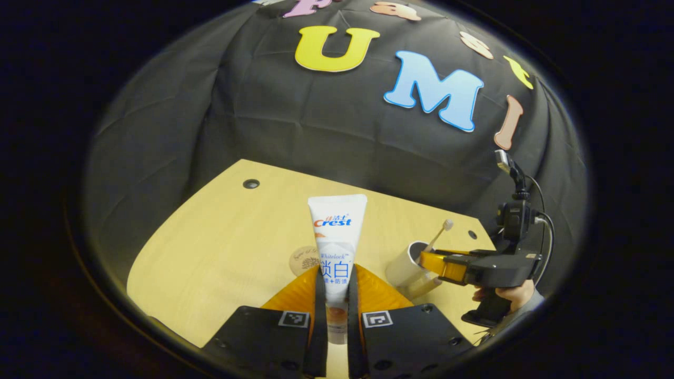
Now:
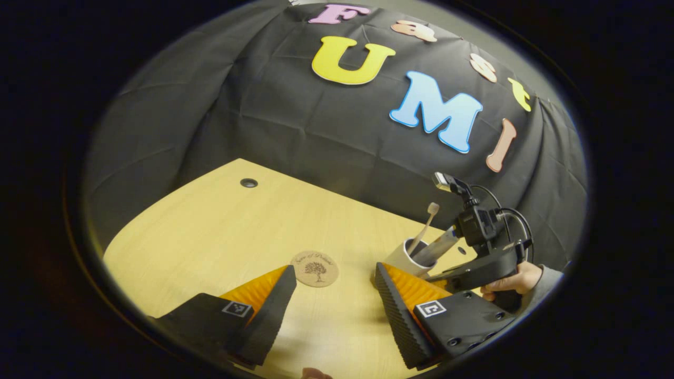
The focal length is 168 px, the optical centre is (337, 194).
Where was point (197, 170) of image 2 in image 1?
[206, 174]
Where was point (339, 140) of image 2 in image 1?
[335, 129]
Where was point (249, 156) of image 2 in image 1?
[250, 156]
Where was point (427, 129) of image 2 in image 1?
[426, 109]
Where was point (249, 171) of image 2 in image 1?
[251, 172]
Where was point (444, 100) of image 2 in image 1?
[441, 77]
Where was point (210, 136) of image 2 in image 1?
[211, 141]
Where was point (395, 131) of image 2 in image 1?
[392, 114]
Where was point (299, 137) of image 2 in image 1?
[296, 130]
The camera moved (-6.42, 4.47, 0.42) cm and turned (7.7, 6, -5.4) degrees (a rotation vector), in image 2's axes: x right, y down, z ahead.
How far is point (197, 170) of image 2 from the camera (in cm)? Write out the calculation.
Match in image 1: (206, 174)
Lens distortion: too large to triangulate
Depth by eye ≈ 79.9 cm
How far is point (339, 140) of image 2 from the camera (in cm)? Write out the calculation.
Match in image 1: (335, 129)
Lens distortion: too large to triangulate
Depth by eye ≈ 73.5 cm
